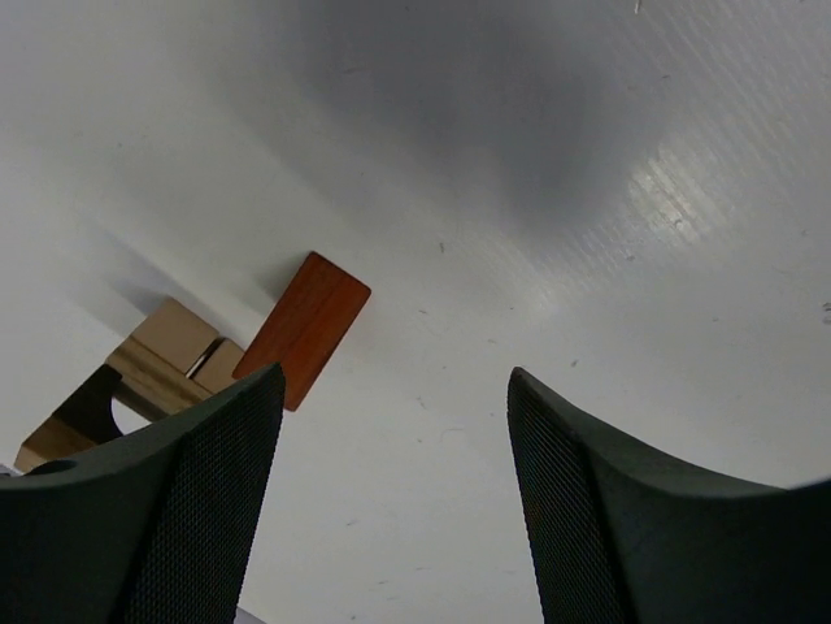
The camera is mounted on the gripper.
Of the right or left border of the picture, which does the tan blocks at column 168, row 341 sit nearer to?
Left.
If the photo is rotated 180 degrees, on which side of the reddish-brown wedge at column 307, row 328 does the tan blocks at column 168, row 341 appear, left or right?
Right.
